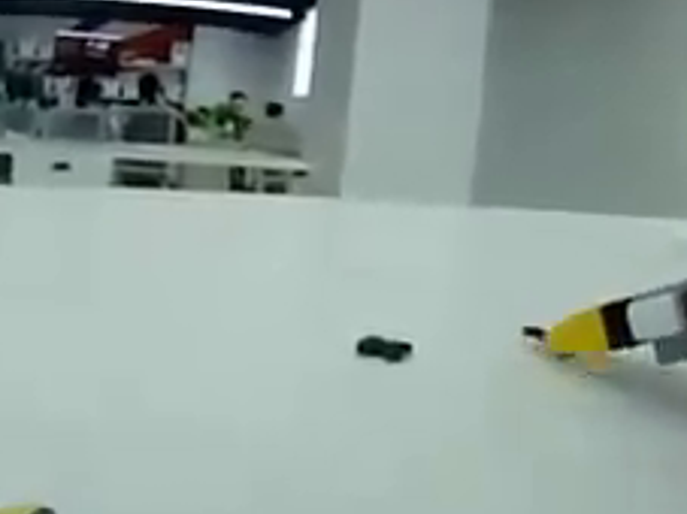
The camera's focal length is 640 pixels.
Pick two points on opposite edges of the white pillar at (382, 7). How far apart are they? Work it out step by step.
Physical size ~ 89.0 cm
Edges: (319, 1), (488, 19)
Size in the image = sqrt((488 - 319)**2 + (19 - 1)**2) = 170 px
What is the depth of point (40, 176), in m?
2.325
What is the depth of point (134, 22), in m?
5.154
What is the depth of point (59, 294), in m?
0.387
